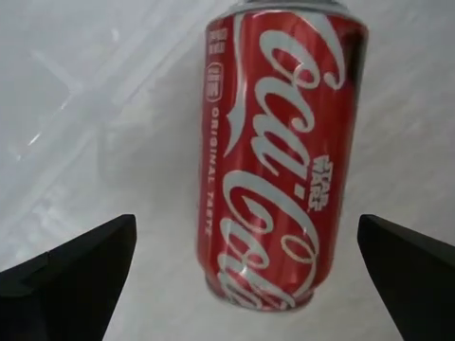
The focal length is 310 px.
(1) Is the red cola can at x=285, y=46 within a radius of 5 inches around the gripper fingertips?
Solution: Yes
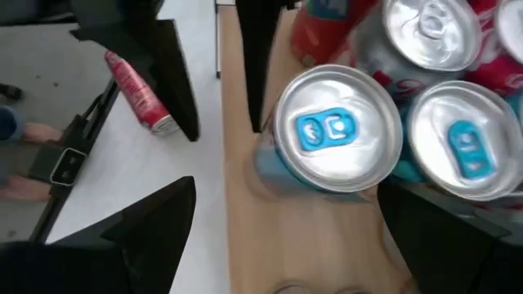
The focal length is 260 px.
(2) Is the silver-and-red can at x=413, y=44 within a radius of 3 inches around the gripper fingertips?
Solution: No
